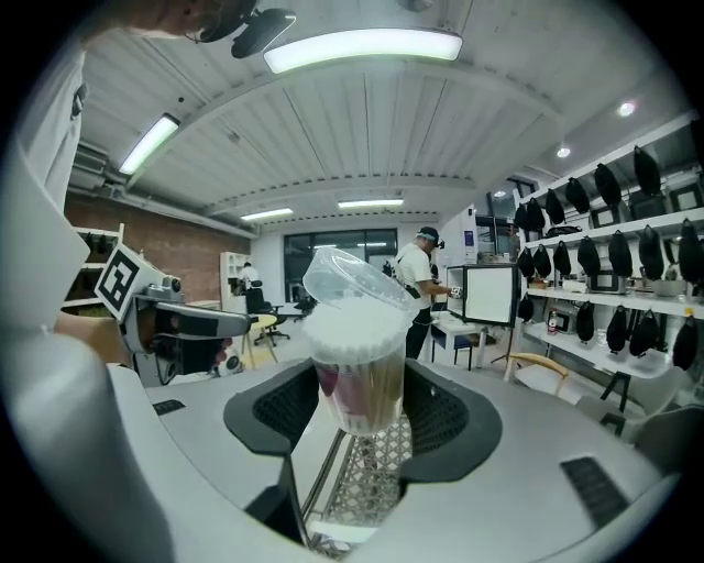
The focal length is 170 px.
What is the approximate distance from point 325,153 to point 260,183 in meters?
1.39

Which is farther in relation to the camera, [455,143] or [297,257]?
[297,257]

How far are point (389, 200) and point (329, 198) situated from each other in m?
1.35

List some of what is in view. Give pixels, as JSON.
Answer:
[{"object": "cotton swab container", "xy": [360, 373]}]

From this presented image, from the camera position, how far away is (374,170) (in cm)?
238.1

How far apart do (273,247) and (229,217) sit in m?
1.54

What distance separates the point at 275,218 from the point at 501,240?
682.8 cm

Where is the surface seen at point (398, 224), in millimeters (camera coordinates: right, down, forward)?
(1085, -1521, 4410)

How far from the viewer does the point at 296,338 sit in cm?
298.1

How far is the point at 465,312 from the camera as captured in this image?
1.15m

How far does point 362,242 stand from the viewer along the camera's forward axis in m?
4.66

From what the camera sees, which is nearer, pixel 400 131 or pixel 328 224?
pixel 400 131

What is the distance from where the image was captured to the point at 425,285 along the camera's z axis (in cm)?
133.5

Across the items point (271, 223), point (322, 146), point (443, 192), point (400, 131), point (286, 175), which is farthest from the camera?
point (271, 223)

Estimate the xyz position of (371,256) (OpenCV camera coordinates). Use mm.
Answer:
(334, -653, 4676)

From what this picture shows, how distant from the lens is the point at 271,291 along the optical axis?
469.8 centimetres

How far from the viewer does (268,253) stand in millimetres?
4680

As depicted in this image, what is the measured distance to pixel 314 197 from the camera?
3.22 metres
